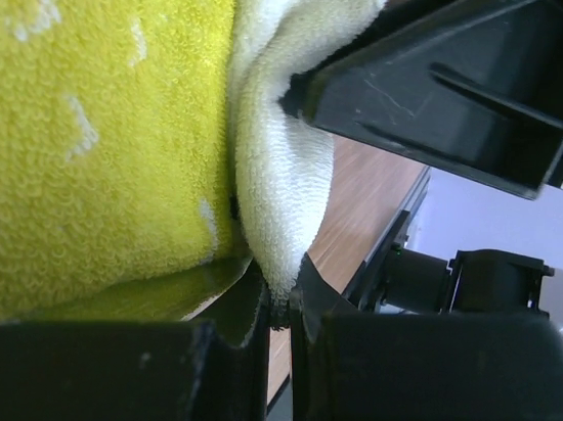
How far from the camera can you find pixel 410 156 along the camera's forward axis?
0.359 ft

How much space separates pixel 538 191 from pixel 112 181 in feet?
0.375

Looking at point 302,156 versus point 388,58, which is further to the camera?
point 302,156

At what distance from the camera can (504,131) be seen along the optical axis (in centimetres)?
11.8

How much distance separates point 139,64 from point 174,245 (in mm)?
43

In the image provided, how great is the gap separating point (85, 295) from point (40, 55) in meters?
0.046

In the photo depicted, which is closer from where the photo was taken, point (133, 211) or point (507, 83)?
point (133, 211)

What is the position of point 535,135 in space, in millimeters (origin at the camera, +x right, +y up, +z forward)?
(75, 22, 115)

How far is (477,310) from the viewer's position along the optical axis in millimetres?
343

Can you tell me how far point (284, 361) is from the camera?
0.786 feet

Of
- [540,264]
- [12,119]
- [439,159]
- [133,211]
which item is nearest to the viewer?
[12,119]

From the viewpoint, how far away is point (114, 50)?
74 mm

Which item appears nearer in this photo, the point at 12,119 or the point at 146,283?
the point at 12,119

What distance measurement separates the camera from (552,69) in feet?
0.371

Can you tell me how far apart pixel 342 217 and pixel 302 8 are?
0.596 ft

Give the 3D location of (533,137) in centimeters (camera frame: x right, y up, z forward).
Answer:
(7.4, 2.2, 11.5)

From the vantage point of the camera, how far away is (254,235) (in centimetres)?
11.2

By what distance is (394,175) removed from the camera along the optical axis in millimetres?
407

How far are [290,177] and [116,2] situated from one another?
5.9 cm

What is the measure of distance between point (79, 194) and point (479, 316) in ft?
0.226

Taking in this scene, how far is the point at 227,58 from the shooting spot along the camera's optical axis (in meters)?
0.103

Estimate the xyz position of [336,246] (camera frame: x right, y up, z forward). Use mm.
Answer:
(38, -25, 280)

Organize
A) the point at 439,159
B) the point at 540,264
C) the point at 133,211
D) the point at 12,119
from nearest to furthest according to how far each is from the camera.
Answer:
the point at 12,119 → the point at 133,211 → the point at 439,159 → the point at 540,264
